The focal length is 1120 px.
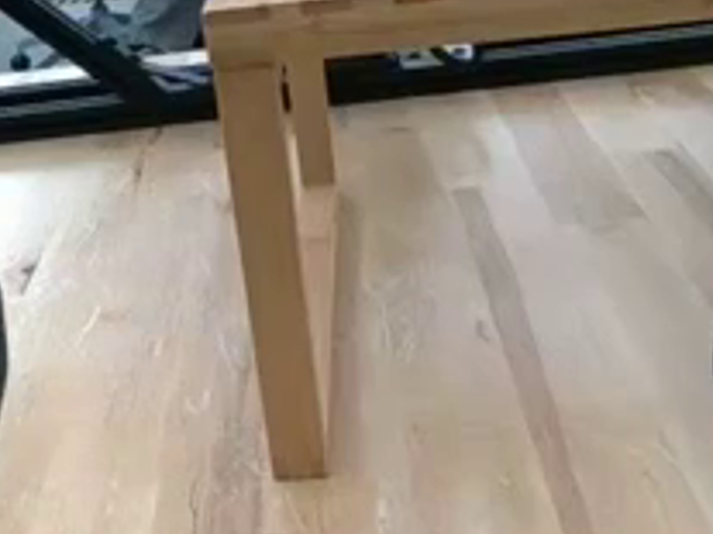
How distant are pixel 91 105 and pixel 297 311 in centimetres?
44.1

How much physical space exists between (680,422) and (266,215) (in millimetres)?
164

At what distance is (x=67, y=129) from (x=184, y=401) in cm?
37.2

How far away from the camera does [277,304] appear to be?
0.369m

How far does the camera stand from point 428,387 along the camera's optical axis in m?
0.438

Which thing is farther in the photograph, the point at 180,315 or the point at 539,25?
the point at 180,315

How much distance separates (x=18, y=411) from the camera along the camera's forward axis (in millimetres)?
449

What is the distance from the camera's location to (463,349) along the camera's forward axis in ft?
1.515

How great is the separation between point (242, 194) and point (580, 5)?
11.6 cm

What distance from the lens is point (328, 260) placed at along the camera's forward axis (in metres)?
0.538

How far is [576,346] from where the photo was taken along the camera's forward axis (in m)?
0.456

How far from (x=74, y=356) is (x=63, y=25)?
325mm

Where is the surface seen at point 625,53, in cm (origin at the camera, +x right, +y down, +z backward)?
(17.9, -14.4, -76.0)

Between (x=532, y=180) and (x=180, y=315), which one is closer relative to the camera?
(x=180, y=315)

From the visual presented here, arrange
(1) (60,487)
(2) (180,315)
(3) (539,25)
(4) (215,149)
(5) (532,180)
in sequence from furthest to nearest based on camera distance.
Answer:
(4) (215,149) > (5) (532,180) > (2) (180,315) > (1) (60,487) > (3) (539,25)

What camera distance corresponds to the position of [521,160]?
628mm

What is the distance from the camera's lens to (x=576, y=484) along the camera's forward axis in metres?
0.380

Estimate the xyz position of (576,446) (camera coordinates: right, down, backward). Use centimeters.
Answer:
(7.4, 6.0, -39.7)

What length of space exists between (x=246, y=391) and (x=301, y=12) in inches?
6.92

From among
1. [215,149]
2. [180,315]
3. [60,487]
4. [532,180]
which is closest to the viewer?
[60,487]

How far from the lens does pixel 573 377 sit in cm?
43.7

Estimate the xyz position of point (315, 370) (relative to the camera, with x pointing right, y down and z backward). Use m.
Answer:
(-0.015, 0.034, -0.379)

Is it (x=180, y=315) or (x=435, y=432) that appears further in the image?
(x=180, y=315)
